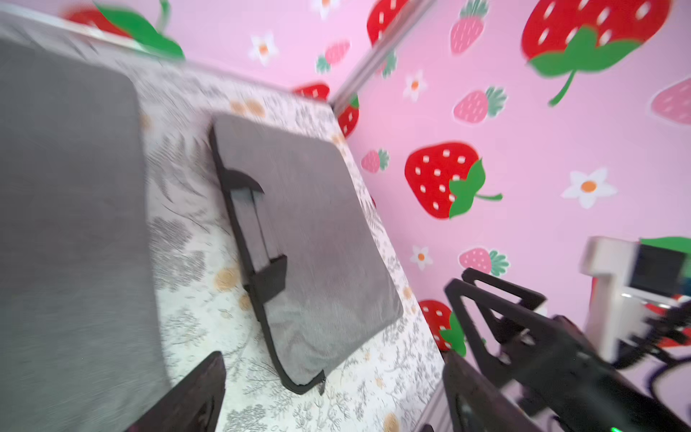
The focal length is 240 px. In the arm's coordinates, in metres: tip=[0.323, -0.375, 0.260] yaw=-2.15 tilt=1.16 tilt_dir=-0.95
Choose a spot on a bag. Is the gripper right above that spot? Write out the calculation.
Bag: pixel (310, 239)
Where the gripper would land: (189, 376)
Error right in the picture ≈ 0.120 m
Error up in the picture ≈ 0.182 m
Picture right, in the arm's axes = (cos(yaw), sin(yaw)) = (cos(-2.15), sin(-2.15)) = (-0.547, -0.837)
Picture up, in the arm's axes = (-sin(yaw), cos(yaw)) = (0.837, -0.547)
Move = error right · picture right + error up · picture up = 0.120 · (-0.547, -0.837) + 0.182 · (0.837, -0.547) = (0.087, -0.200) m
Target = tip + move = (0.323, -0.375) + (0.087, -0.200) = (0.410, -0.575) m
Distance to move = √(0.087² + (-0.200)²) = 0.218 m
Lined up (within 0.02 m)? 0.218 ≥ 0.02, so no
